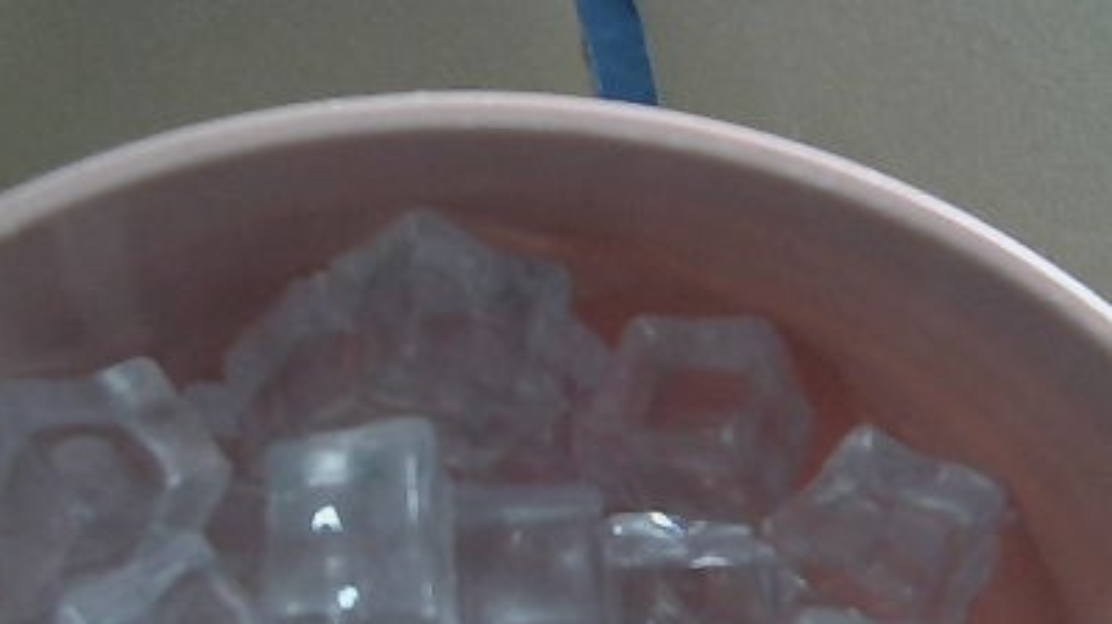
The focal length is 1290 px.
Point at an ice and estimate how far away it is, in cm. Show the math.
Location: (695, 424)
Edge pixels: (581, 415), (809, 421)
Apparent size = √((809 - 581)² + (421 - 415)²) = 228 px
True size ≈ 3.1 cm
Distance from the camera = focal length × true size / apparent size = 1290 × 3.1 / 228 = 17.5 cm
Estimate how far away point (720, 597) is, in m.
0.169
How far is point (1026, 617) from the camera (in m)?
0.175
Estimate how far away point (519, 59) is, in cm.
21.5
